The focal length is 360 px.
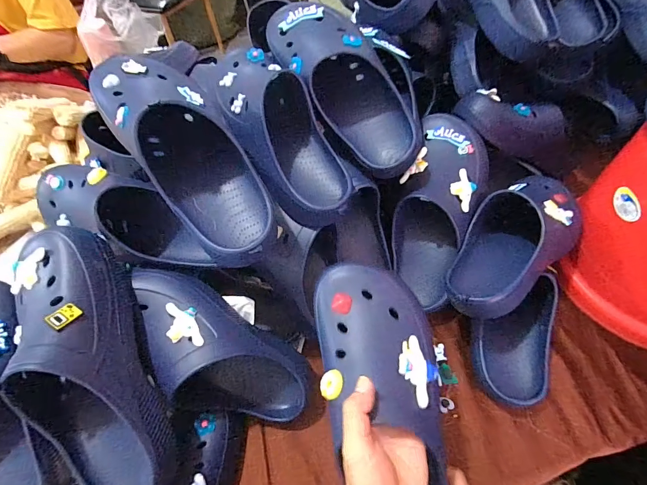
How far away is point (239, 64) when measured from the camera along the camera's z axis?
523 mm

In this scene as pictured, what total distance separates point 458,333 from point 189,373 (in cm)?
38.4

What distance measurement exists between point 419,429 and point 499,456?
0.726 feet

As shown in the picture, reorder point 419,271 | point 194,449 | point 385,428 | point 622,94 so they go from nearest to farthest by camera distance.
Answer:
point 385,428
point 194,449
point 419,271
point 622,94

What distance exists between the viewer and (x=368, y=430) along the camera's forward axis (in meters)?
0.272

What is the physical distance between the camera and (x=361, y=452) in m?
0.262

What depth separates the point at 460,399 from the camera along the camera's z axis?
0.488 meters

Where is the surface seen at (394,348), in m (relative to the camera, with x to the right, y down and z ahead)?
(0.066, 0.099, 0.333)

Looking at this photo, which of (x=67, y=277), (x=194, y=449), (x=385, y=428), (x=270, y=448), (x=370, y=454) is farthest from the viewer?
(x=270, y=448)

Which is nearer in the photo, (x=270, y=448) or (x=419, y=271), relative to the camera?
(x=270, y=448)

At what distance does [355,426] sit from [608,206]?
46.8 cm

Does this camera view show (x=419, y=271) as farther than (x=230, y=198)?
Yes

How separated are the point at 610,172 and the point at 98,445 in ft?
2.401

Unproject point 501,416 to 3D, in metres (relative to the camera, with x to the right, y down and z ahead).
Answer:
(0.233, 0.227, 0.467)

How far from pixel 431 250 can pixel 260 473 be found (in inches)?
15.29

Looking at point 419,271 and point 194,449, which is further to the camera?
point 419,271

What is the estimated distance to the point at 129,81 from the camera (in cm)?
42.8

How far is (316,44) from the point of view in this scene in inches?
19.03

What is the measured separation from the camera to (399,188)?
0.544 m

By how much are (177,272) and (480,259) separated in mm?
401

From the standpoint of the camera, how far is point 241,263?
468mm

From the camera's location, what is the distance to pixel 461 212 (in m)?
0.503

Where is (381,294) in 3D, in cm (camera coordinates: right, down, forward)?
(5.9, 5.2, 35.9)
